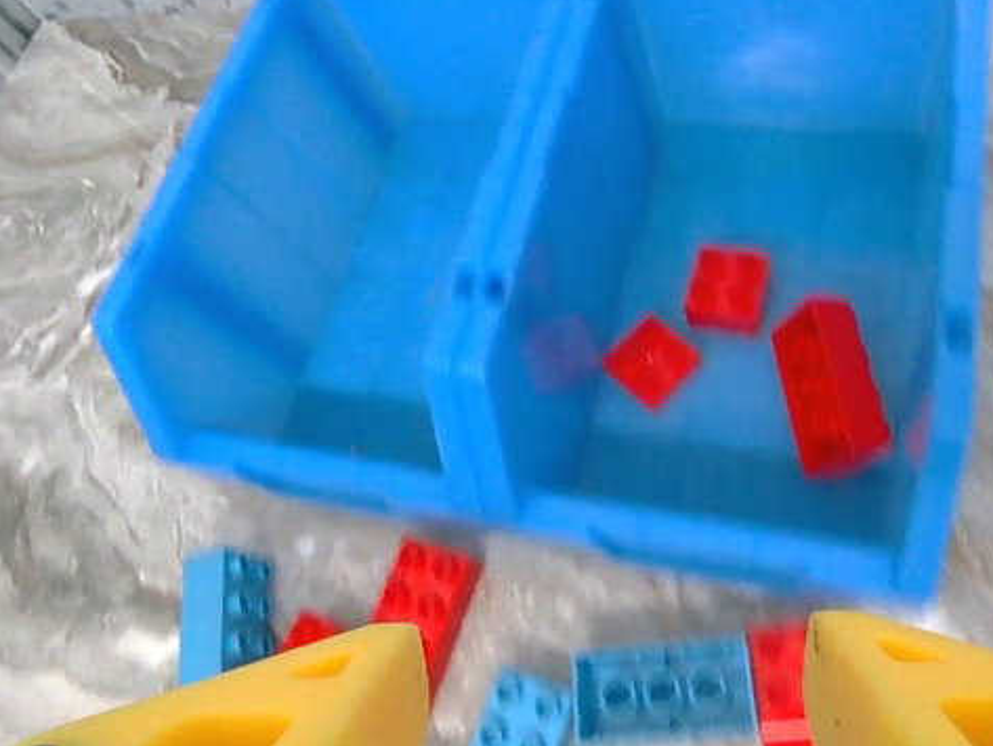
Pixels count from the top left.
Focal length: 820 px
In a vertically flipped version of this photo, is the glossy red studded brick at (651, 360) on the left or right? Right.
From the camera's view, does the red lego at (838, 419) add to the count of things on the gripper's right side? Yes.
